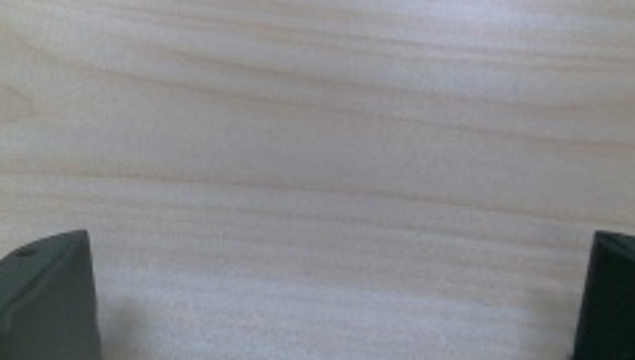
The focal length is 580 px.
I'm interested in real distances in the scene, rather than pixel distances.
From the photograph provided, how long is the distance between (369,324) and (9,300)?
2.48 inches

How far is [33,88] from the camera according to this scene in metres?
0.129

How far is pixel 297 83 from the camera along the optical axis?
135mm

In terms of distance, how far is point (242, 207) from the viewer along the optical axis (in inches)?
4.62

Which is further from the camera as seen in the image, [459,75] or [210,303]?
[459,75]

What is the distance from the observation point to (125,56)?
13.6 centimetres

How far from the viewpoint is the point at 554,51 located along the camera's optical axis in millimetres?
144

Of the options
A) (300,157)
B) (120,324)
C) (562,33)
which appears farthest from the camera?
(562,33)

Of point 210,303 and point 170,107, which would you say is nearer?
point 210,303

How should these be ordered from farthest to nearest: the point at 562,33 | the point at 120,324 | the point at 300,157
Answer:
1. the point at 562,33
2. the point at 300,157
3. the point at 120,324

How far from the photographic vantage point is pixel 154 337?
0.336 feet

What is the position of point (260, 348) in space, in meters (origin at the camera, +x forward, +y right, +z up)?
(0.103, -0.010, -0.031)

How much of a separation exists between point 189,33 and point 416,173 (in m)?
0.065

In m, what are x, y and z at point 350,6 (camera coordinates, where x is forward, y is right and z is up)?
(0.148, 0.008, 0.043)

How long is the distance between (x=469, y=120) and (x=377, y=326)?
53mm

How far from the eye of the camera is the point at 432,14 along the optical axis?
148 mm

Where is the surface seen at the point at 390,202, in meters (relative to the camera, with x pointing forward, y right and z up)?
(0.120, 0.015, -0.005)

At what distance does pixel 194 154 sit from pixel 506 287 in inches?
2.73

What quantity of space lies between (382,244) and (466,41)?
0.059 m

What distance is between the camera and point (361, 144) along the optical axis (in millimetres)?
127

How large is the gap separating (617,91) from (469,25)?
38mm

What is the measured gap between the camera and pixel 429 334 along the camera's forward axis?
106mm
